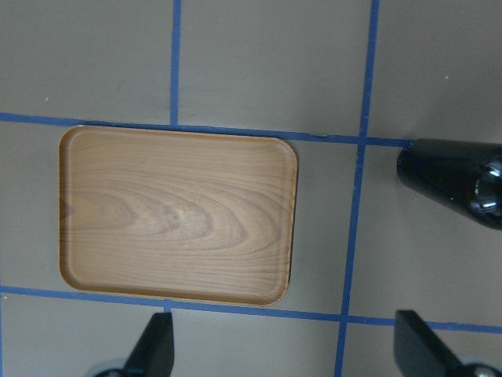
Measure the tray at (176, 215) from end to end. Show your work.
Real size ≈ 31.2 cm
Opposite edges: (59, 207), (292, 223)
Size in the image = √((292 - 59)² + (223 - 207)²) = 234 px
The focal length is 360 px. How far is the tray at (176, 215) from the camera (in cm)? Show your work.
Distance = focal length · real size / size in the image = 360 · 31.2 / 234 = 48.0 cm
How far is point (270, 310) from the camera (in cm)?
49.6
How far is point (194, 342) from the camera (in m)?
0.507
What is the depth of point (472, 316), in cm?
48.7
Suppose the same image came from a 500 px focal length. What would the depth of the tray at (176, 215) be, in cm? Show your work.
Distance = focal length · real size / size in the image = 500 · 31.2 / 234 = 66.7 cm
